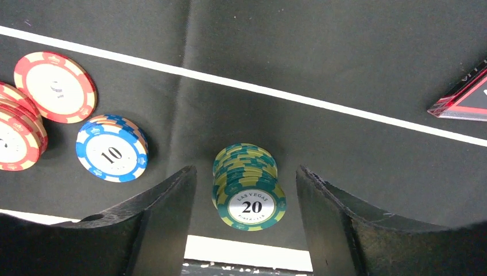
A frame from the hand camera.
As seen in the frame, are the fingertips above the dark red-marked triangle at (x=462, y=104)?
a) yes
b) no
b
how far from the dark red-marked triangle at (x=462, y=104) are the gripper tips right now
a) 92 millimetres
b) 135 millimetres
b
